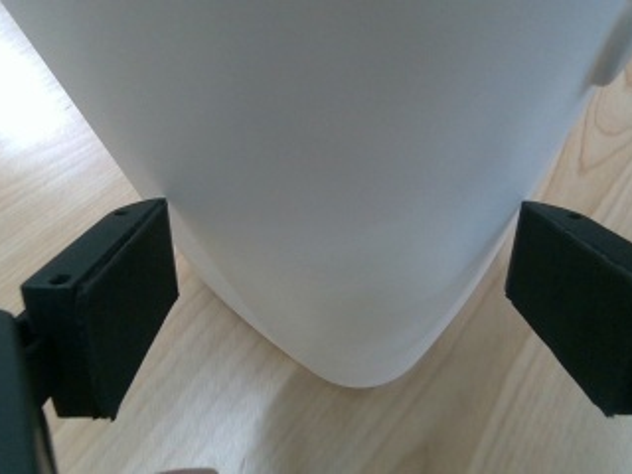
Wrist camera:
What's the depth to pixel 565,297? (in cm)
Approximately 8.4 centimetres.
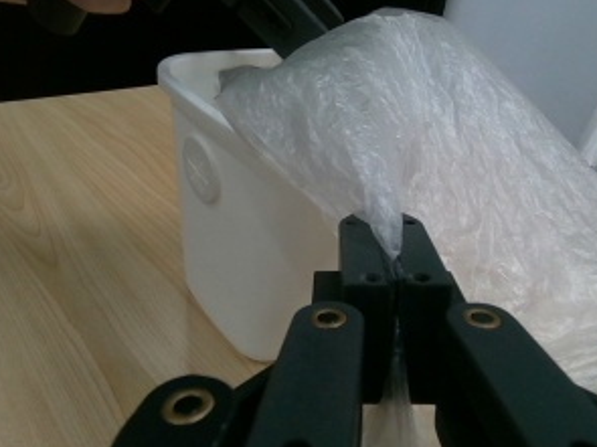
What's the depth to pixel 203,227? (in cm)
Approximately 24.5 centimetres.
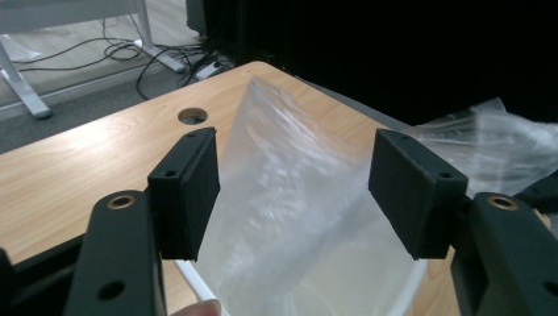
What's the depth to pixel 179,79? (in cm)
Approximately 172.5 centimetres.
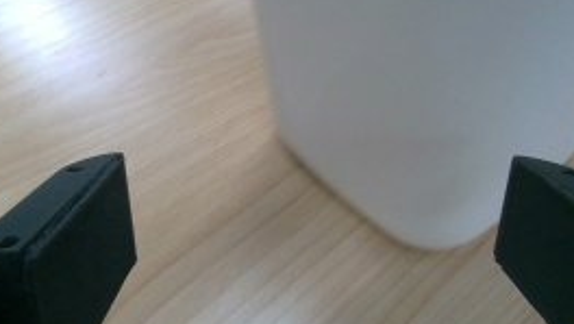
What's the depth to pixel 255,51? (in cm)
Approximately 25.7 centimetres.
